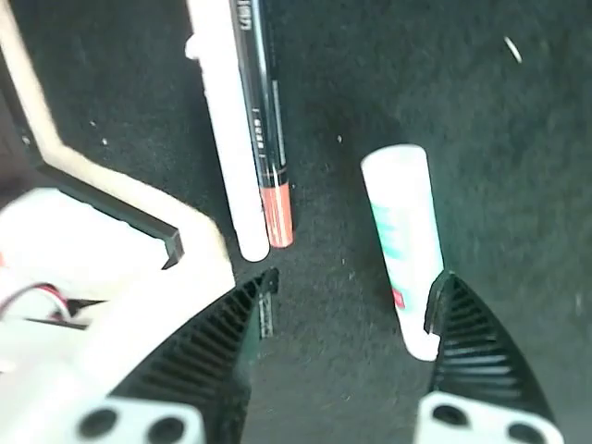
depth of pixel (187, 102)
Approximately 0.160 m.
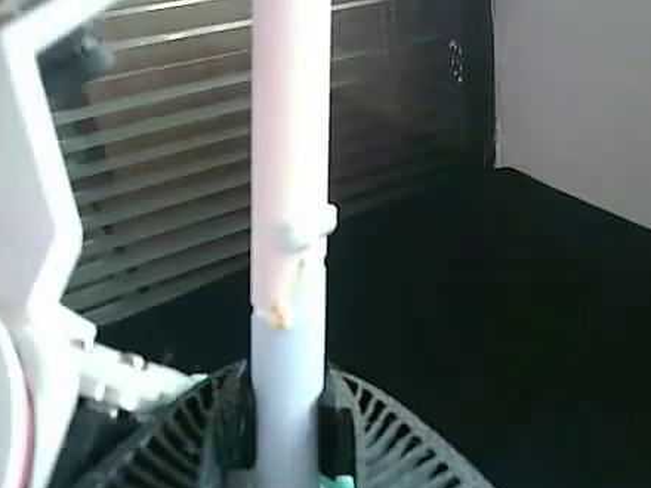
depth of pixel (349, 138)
Approximately 0.731 m.
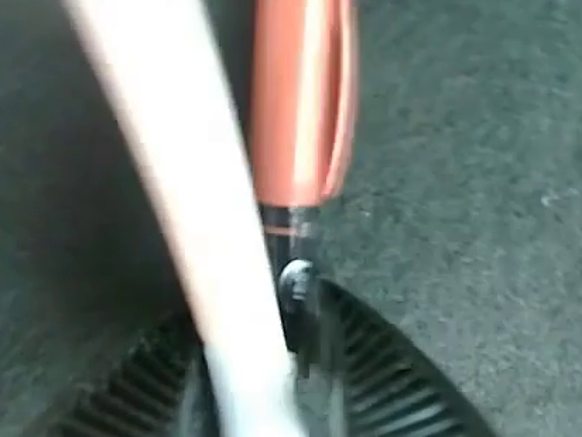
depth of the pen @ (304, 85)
Approximately 0.123 m.
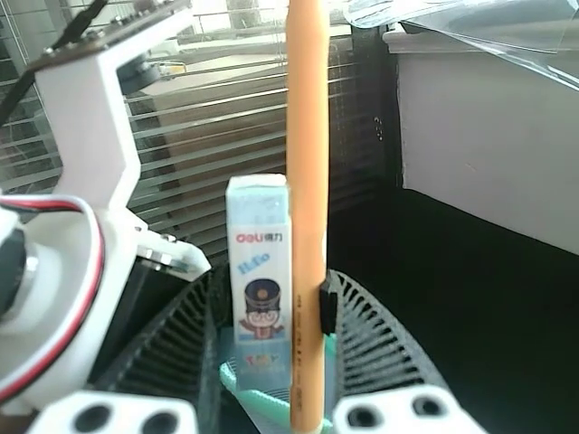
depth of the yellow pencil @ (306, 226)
Approximately 0.122 m.
